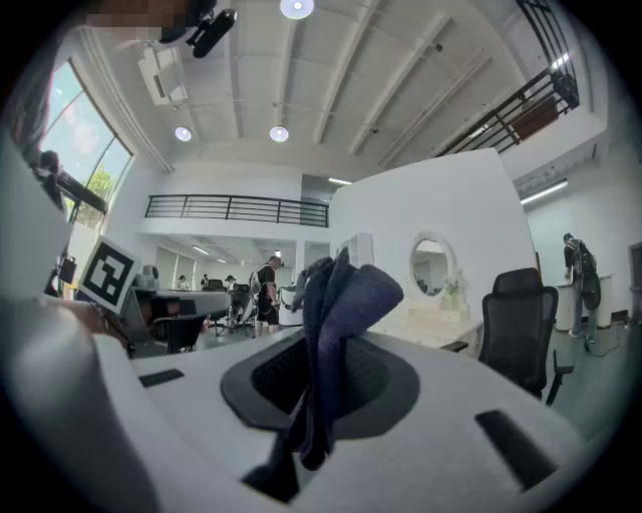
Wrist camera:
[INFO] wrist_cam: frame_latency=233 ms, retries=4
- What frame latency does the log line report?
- 233 ms
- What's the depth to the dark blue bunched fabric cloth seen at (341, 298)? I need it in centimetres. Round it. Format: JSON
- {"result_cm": 9}
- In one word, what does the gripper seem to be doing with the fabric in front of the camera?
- Holding
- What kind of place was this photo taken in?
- A large, high-ceilinged indoor workspace
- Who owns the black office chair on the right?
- The photo can't show who owns the chair.
